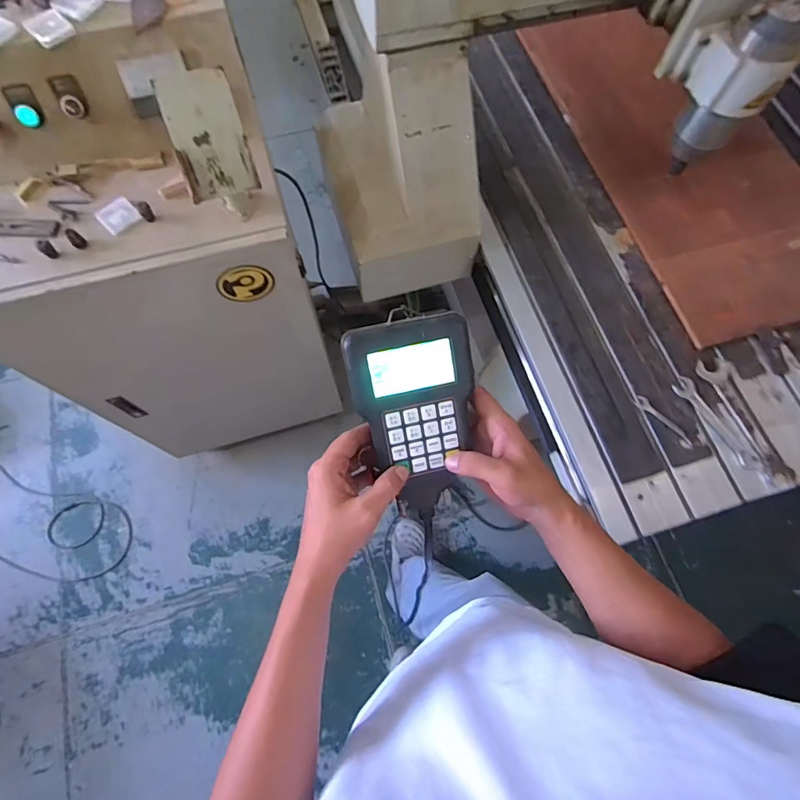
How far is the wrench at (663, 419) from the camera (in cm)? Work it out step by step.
Edge pixels: (635, 396), (693, 448)
Physical size across the line of sight ≈ 14.0 cm
Size in pixels = √((693 − 635)² + (448 − 396)²) = 78 px
Focal length ≈ 460 px
Distance from the camera = focal length × physical size / size in pixels = 460 × 14.0 / 78 = 82.6 cm
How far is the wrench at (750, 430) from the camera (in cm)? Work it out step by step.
Edge pixels: (700, 358), (779, 489)
Physical size across the line of sight ≈ 27.7 cm
Size in pixels = √((779 − 700)² + (489 − 358)²) = 153 px
Distance from the camera = focal length × physical size / size in pixels = 460 × 27.7 / 153 = 83.3 cm
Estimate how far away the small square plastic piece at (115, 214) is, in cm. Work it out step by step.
Edge pixels: (102, 226), (134, 206)
Physical size across the line of sight ≈ 6.0 cm
Size in pixels = √((134 − 102)² + (226 − 206)²) = 38 px
Distance from the camera = focal length × physical size / size in pixels = 460 × 6.0 / 38 = 72.6 cm
